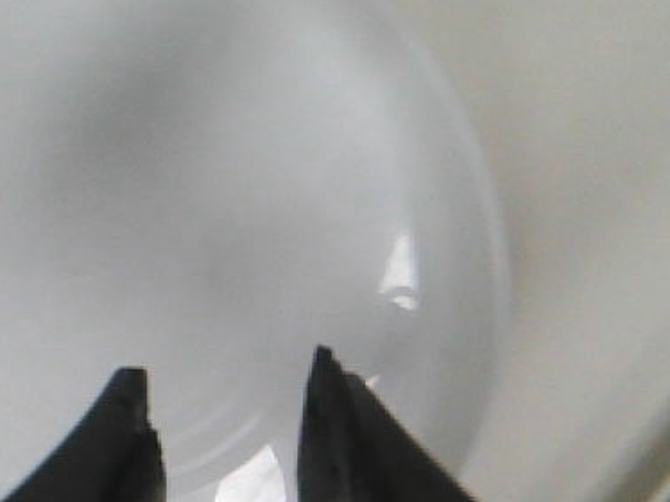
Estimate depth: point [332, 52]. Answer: 19.9 cm
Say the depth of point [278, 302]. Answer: 20.1 cm
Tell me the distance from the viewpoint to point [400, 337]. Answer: 20.4 cm
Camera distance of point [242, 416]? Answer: 20.3 cm
